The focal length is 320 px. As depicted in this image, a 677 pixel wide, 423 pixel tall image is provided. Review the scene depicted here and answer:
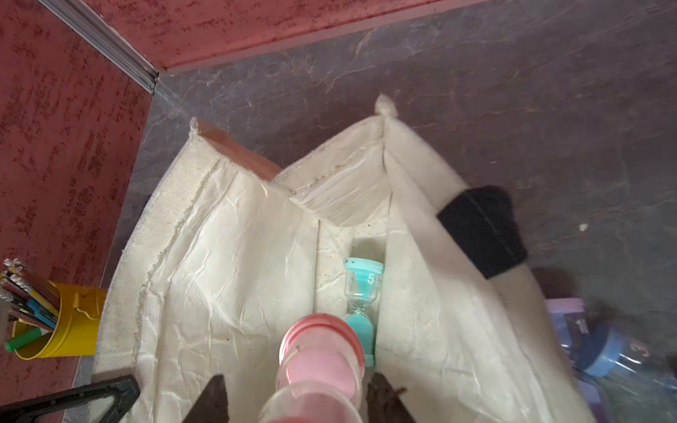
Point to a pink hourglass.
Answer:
(316, 364)

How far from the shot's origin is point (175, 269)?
0.233 metres

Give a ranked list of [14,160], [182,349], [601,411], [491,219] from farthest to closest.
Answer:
[14,160], [601,411], [182,349], [491,219]

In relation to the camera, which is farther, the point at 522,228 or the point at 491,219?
the point at 522,228

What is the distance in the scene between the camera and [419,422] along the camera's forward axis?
0.870 ft

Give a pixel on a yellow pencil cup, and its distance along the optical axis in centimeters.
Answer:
[64, 326], 35.1 centimeters

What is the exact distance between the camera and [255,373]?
290 millimetres

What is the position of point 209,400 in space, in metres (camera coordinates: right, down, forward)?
(-0.033, 0.046, 0.077)

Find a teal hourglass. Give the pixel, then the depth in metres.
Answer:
[363,289], 0.357 metres

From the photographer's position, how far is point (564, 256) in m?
0.337

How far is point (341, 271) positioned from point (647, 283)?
269 millimetres

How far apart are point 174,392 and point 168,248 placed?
0.335ft

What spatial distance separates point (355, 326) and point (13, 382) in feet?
1.757

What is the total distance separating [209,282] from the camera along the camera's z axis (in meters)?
0.256

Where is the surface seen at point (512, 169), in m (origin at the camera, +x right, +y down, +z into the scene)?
(0.182, -0.042, 0.373)

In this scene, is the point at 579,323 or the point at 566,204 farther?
the point at 566,204

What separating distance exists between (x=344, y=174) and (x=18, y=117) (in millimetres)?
564

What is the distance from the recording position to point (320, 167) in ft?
0.595

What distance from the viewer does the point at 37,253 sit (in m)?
0.449

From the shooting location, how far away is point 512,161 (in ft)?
1.233
